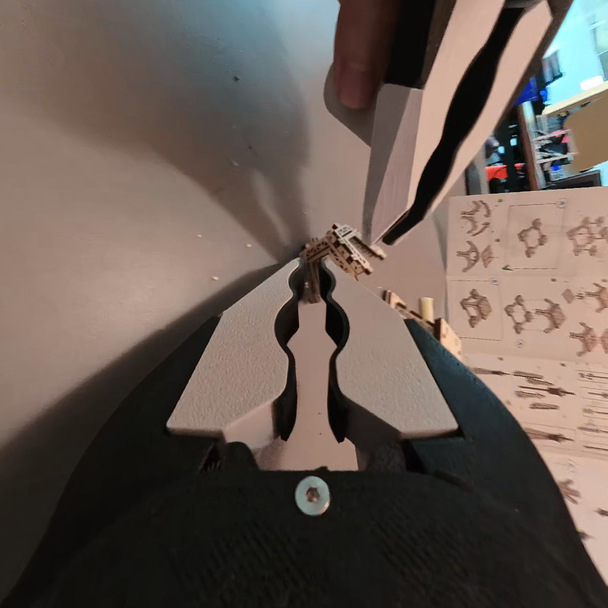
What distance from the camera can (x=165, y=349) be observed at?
0.109 m

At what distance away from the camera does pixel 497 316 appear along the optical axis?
0.308m

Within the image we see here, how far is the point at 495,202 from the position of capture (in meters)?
0.305

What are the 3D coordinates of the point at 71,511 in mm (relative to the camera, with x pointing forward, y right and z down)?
(54, -39, 35)

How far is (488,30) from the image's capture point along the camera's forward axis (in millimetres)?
89

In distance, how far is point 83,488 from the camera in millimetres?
57

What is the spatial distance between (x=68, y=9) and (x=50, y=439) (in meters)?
0.134

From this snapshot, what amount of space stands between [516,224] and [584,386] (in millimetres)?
167

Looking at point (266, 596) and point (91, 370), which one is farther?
point (91, 370)

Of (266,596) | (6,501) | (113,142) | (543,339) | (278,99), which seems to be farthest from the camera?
(543,339)

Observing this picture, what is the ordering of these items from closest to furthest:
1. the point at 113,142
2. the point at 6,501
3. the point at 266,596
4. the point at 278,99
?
1. the point at 266,596
2. the point at 6,501
3. the point at 113,142
4. the point at 278,99

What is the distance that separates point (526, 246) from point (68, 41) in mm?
375

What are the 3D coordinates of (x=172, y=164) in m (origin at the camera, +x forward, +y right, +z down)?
(0.116, -0.051, -0.055)

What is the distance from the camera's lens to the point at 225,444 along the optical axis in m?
0.063

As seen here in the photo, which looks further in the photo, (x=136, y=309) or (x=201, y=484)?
(x=136, y=309)

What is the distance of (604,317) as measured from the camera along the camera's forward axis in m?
0.282

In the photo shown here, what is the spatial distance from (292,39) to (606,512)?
430 mm

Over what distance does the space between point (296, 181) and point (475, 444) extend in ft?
0.493

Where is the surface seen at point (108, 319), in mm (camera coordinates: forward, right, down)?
(97, -62, 4)

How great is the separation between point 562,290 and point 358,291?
1.010 ft

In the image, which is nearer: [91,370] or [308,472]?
[308,472]

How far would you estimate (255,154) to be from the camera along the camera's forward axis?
0.147 m

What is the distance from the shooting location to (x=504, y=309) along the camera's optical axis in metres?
0.307
